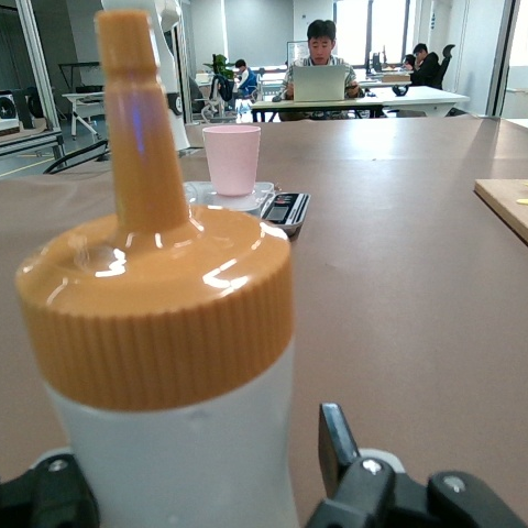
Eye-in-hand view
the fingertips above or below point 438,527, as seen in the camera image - above
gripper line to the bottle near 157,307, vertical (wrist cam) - 6.3 centimetres up
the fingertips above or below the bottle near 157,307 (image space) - below
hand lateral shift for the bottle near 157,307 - 0.7 centimetres to the left
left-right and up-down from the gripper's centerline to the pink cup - 2.1 centimetres to the left, 16.8 centimetres up
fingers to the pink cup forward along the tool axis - 38.3 centimetres
